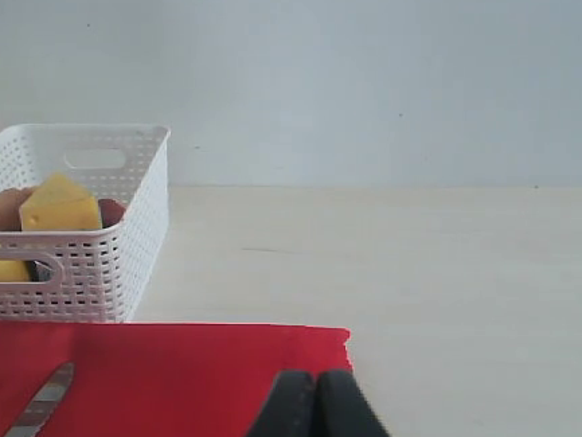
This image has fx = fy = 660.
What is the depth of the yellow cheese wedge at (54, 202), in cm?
44.9
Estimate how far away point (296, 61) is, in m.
0.64
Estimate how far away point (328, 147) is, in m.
0.69
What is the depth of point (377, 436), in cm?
9.1
